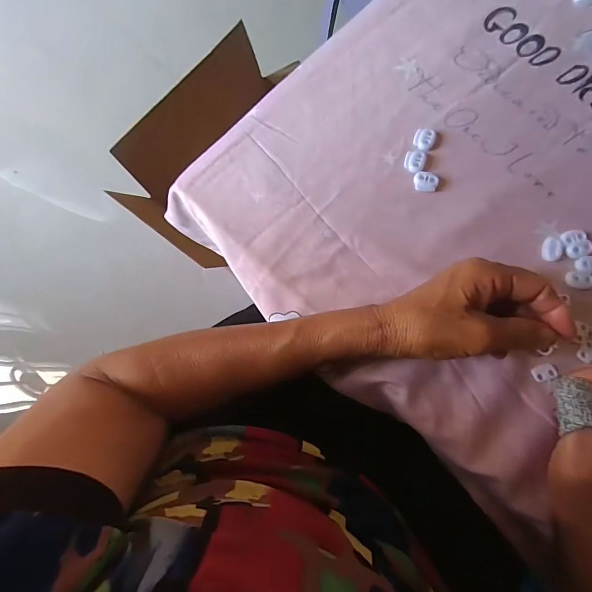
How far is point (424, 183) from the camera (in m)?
0.323
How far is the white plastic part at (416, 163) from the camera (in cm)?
33.1
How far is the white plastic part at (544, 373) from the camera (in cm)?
28.8
